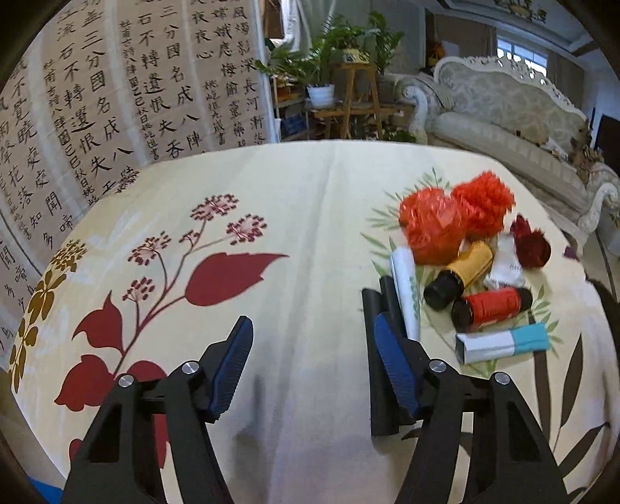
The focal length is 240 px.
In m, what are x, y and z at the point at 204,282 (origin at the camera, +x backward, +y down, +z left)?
(-0.175, 0.017, 0.087)

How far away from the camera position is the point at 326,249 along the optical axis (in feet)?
0.632

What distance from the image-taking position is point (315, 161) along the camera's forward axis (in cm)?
31.3

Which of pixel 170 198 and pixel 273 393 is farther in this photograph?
pixel 170 198

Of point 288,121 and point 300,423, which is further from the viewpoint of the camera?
point 288,121

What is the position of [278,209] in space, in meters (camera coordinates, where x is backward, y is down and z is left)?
(-0.235, -0.051, 0.036)

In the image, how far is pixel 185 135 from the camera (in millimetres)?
756

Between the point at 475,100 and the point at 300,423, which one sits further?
the point at 475,100

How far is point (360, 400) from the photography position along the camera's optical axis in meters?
0.113

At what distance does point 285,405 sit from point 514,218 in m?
0.307

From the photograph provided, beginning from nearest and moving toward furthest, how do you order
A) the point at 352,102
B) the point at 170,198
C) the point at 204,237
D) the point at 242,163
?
1. the point at 204,237
2. the point at 170,198
3. the point at 242,163
4. the point at 352,102

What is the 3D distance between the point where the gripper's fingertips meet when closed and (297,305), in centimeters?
3.0

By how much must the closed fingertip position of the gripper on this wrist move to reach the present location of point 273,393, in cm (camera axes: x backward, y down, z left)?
(1.3, 3.9, 2.2)

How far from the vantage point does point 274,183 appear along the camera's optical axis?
0.905 feet

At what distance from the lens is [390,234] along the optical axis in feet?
0.656

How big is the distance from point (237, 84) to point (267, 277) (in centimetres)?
103.0

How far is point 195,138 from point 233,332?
984 mm

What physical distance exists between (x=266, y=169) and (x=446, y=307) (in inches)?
10.82

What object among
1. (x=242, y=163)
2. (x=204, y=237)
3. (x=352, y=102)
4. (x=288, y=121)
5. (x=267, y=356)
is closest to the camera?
(x=267, y=356)

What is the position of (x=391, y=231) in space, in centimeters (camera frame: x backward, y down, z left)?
(-20.3, -2.6, -7.0)

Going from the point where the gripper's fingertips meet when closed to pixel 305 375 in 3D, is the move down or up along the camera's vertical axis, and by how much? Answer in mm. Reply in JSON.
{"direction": "down", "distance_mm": 30}

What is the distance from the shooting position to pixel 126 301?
0.163 metres

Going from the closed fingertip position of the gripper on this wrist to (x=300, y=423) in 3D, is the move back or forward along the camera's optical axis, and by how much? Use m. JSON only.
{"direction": "back", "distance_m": 0.025}

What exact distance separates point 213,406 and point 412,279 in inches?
5.30

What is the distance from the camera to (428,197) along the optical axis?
0.173m

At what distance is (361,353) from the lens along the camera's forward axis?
0.131 metres

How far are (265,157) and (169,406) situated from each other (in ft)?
1.148
